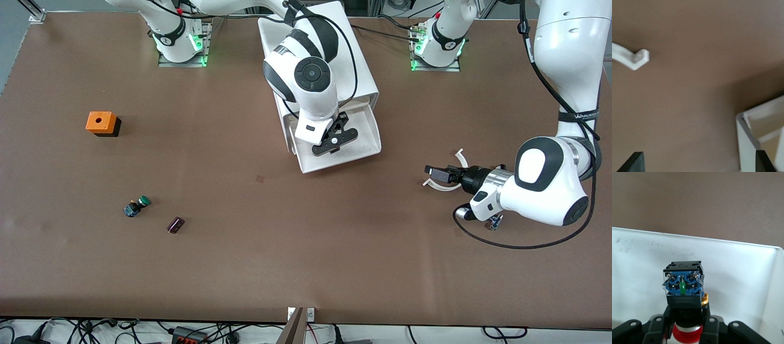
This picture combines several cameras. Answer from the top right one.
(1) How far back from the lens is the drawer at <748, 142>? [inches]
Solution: ~16.7 inches
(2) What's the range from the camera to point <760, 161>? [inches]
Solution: ~5.1 inches
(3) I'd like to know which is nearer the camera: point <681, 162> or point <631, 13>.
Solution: point <631, 13>
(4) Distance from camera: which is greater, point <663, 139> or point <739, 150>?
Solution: point <739, 150>
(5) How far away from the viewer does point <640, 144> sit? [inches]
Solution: ~16.2 inches
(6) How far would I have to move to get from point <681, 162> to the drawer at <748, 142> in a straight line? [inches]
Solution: ~8.0 inches
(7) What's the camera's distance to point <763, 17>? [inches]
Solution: ~12.2 inches
